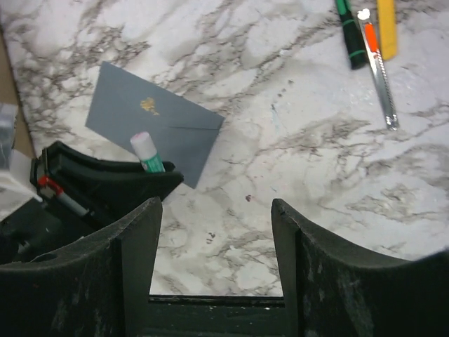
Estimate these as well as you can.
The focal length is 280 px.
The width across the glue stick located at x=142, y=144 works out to 1.8 centimeters.
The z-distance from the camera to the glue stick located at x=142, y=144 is 26.5 centimeters.
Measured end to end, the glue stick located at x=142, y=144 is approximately 4.3 centimeters.
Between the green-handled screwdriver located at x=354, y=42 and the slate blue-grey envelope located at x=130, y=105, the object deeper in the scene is the slate blue-grey envelope.
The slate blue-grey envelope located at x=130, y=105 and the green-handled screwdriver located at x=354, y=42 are 31.1 centimeters apart.
